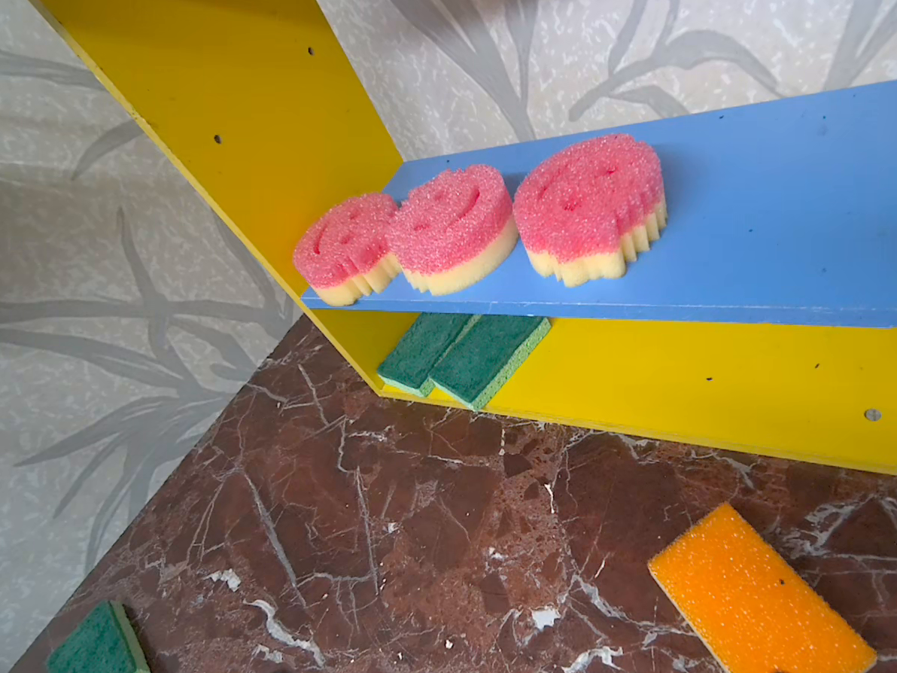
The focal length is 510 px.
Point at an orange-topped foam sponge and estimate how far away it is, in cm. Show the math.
Position in the image: (763, 621)
Edges: (713, 653), (802, 579)
Size in the image = √((802 - 713)² + (653 - 579)²) = 116 px
Actual size ≈ 6.9 cm
Depth = focal length · actual size / size in the image = 510 · 6.9 / 116 = 30.3 cm
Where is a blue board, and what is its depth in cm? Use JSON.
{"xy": [823, 195], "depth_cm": 30.4}
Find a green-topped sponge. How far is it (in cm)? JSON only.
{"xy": [96, 665], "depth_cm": 48.3}
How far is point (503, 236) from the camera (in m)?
0.378
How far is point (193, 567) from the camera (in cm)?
54.1
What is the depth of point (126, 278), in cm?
63.5
